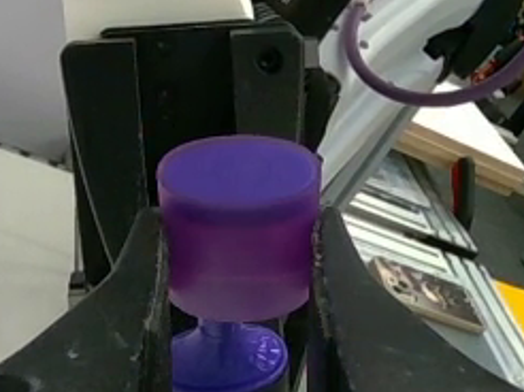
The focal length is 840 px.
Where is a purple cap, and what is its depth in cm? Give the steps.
Position in the image: (237, 194)
Opposite edges: (239, 137), (239, 320)
Span in pixels = 320 − 137 = 183 px
True span ≈ 3.0 cm
Distance = focal length × true span ÷ span in pixels = 840 × 3.0 ÷ 183 = 13.8 cm
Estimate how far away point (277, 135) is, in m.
0.241
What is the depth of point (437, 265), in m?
1.068
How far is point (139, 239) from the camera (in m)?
0.134
